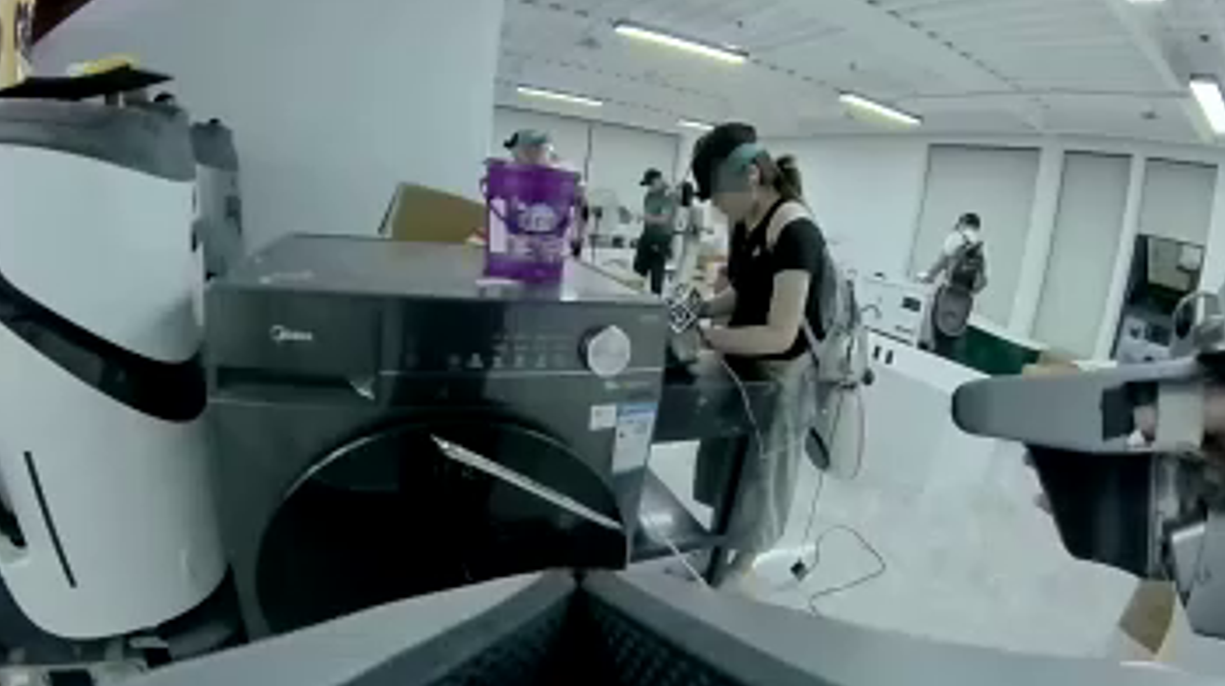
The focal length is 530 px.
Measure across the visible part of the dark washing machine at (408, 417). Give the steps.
Actual size ≈ 59.5 cm
Opposite edges: (210, 446), (661, 381)
Size in pixels = √((661 - 210)² + (446 - 381)²) = 456 px
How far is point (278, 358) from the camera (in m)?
0.561
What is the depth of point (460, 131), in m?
2.062
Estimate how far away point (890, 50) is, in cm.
376.7
